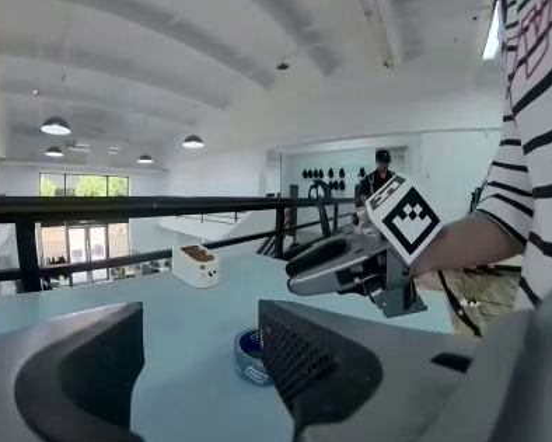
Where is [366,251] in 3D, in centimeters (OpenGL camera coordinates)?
(10.4, -3.5, -25.0)

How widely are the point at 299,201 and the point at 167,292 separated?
3.803 feet

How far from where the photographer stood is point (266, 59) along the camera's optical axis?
3.678 meters

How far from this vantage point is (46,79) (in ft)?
6.506

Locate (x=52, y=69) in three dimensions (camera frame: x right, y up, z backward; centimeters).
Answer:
(-393.7, 288.8, -187.5)

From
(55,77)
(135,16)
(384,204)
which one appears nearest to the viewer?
(384,204)

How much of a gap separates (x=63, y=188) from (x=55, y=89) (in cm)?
281.2

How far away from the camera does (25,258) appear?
0.331 metres

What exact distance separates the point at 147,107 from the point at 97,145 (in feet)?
6.282

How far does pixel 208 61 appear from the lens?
3.460 metres

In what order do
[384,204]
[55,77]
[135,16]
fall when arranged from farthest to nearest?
[55,77] > [135,16] > [384,204]

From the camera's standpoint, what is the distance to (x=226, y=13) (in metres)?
2.312

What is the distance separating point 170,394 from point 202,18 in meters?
4.118

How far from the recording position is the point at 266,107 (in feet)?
16.387

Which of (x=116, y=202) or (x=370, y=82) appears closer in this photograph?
(x=116, y=202)

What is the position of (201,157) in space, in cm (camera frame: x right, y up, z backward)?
(-221.4, 193.6, -596.0)

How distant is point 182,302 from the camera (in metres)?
0.492

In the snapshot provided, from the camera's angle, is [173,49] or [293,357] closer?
[293,357]

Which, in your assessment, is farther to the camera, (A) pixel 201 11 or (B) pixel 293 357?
(A) pixel 201 11

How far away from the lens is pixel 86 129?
12.535 feet

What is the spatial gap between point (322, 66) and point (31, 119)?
7.244 metres

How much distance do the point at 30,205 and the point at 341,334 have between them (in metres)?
0.712

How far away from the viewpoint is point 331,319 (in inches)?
3.10
